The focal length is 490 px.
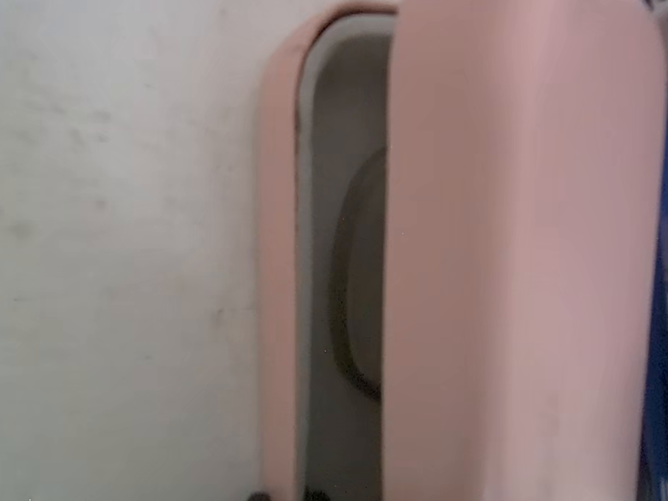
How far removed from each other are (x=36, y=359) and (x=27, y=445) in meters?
0.013

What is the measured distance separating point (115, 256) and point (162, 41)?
33mm

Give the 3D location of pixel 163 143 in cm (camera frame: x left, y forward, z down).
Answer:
(2.8, 7.9, -1.7)

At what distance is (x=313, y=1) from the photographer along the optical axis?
89 mm

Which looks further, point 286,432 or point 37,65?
point 286,432

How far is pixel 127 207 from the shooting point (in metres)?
0.078

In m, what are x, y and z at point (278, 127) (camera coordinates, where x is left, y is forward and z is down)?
(0.010, 0.083, -0.020)

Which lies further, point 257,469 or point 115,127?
point 257,469

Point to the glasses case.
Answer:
(510, 299)

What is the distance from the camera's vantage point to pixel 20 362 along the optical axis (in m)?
0.073

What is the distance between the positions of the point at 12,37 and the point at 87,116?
0.045 ft

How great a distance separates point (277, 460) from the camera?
92mm

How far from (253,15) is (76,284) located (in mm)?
52

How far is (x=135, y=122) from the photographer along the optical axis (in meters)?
0.077

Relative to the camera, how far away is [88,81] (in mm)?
72

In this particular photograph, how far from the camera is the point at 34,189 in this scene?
0.233 ft

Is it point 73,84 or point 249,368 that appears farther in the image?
point 249,368

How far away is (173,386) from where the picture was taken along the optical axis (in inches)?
3.41
